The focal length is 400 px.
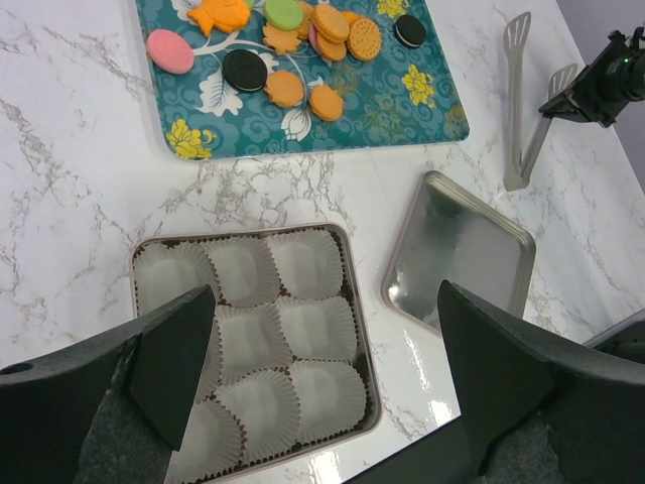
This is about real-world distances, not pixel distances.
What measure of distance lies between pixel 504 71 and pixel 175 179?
1.712 ft

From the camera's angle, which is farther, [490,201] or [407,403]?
[490,201]

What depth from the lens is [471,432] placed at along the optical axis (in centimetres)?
11.6

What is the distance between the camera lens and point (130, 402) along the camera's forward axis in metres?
0.09

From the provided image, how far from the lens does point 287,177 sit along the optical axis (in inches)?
16.26

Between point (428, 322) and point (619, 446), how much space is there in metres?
0.39

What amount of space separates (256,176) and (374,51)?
226 mm

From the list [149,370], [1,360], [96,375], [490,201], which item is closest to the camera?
[96,375]

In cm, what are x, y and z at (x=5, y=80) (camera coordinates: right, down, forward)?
(-27.5, -13.9, 33.2)

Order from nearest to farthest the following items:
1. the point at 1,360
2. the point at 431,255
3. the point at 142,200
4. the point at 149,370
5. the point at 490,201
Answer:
the point at 149,370
the point at 1,360
the point at 142,200
the point at 431,255
the point at 490,201

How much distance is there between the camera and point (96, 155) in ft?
1.13

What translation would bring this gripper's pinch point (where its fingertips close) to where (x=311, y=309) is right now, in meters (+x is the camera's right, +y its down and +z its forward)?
(-0.014, 0.044, 0.227)

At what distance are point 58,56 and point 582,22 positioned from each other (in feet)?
2.76

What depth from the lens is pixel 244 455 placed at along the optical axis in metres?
0.30

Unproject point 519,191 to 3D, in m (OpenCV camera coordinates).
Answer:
(0.267, -0.073, 0.548)

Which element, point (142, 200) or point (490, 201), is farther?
point (490, 201)

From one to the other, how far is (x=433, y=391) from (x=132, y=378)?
1.266 feet

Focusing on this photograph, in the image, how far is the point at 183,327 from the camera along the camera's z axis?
0.12 metres

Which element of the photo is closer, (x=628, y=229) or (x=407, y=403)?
(x=407, y=403)

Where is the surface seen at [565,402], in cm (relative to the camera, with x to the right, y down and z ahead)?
(4.2, 2.8, 6.9)

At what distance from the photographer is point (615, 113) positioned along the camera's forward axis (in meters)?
0.52

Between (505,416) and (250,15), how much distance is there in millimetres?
472

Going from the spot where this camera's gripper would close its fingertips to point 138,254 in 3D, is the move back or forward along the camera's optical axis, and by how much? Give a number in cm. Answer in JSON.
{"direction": "forward", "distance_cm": 15.4}

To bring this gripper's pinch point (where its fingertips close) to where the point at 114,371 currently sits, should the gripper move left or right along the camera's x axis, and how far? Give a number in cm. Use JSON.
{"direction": "left", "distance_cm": 4.3}

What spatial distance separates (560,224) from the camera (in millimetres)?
565

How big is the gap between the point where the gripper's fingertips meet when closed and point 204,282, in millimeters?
206

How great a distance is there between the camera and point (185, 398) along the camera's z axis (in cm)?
12.0
